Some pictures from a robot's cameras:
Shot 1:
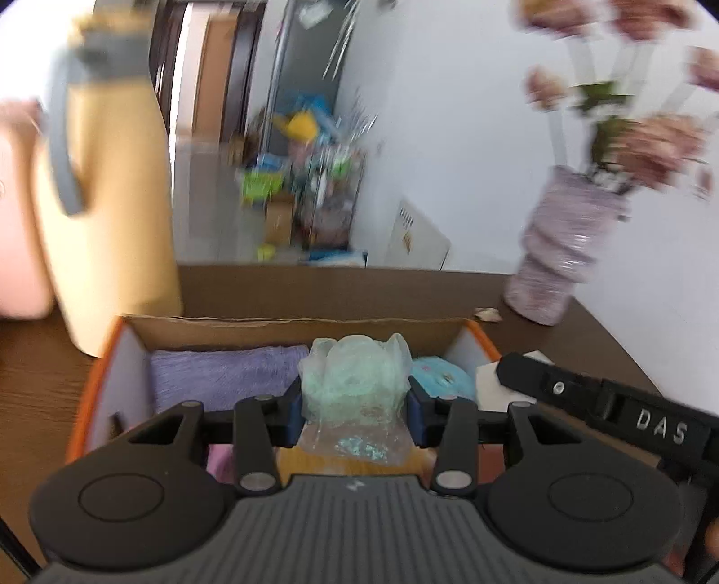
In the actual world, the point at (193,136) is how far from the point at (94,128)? 474.0 cm
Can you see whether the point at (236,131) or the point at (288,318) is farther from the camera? Probably the point at (236,131).
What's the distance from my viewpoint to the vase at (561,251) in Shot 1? About 41.7 cm.
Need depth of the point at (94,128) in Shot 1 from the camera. I'd estimate 15.8 cm.
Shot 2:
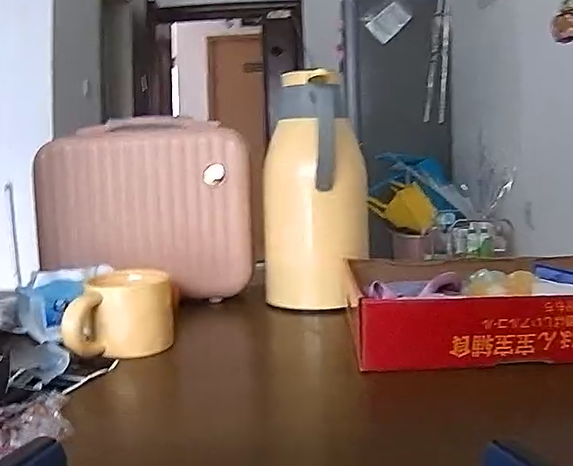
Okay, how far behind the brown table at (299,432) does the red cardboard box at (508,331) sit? The red cardboard box at (508,331) is farther by 11.4 cm.
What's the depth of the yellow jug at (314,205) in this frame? I'd estimate 83.0 cm.
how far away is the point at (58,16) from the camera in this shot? Depth: 303.8 cm.
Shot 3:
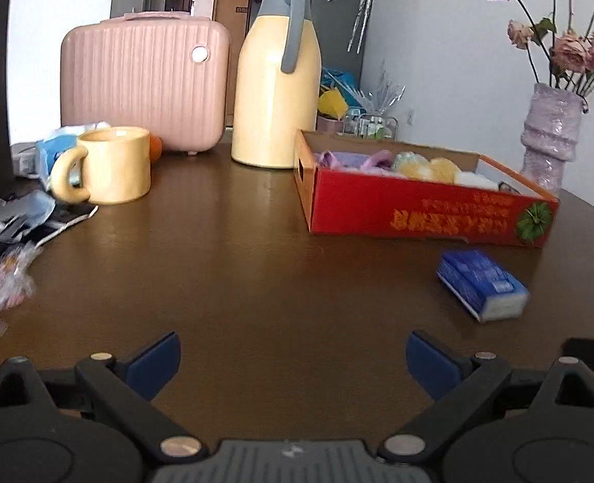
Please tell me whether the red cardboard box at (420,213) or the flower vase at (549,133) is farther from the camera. I'd go with the flower vase.
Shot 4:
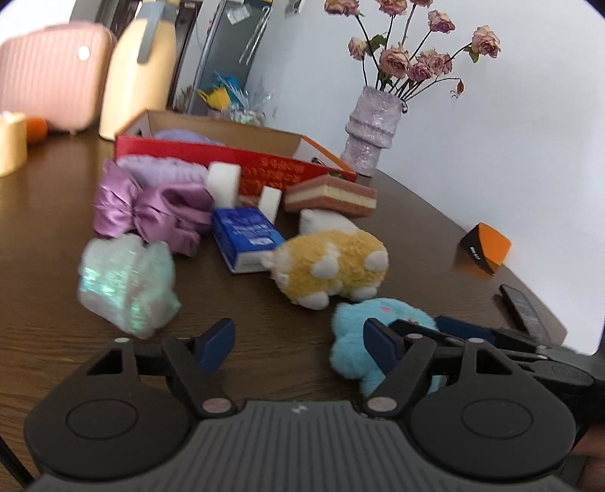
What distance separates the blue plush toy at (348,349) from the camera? Its depth is about 17.4 cm.
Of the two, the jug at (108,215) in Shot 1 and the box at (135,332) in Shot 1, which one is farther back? The box, I'd say.
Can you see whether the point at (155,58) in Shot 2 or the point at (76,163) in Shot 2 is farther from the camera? The more distant is the point at (155,58) in Shot 2.
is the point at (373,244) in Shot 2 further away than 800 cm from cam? no
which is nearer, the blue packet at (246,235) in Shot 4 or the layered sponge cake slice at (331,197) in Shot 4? The blue packet, I think.
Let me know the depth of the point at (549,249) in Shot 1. It's about 43.0 cm away.
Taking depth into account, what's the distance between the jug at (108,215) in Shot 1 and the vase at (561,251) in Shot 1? roughly 53.1 cm
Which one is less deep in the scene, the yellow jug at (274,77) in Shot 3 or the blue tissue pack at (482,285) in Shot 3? Pretty sure it's the blue tissue pack.
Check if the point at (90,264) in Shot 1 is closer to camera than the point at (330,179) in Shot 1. yes
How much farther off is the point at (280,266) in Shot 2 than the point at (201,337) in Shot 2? The point at (280,266) in Shot 2 sits 12.3 cm further back.
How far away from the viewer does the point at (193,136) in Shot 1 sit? Around 384.2 cm.
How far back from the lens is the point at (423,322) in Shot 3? Looks like 28.3 cm.
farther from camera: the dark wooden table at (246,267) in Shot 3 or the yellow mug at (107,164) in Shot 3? The yellow mug sits farther back.
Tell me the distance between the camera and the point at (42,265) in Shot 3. Close to 29.2 cm.
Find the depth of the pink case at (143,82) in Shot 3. Looks like 56.4 cm.
